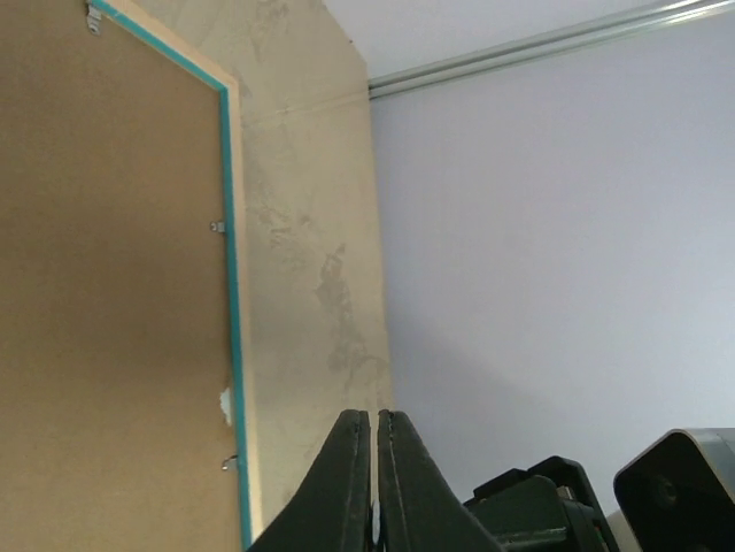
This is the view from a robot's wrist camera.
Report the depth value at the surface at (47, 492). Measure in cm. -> 20.8 cm
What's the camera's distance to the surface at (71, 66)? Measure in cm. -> 24.4 cm
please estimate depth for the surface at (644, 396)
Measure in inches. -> 26.2 in
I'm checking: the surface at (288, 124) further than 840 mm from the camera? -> nope
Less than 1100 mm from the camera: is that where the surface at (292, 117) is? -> yep
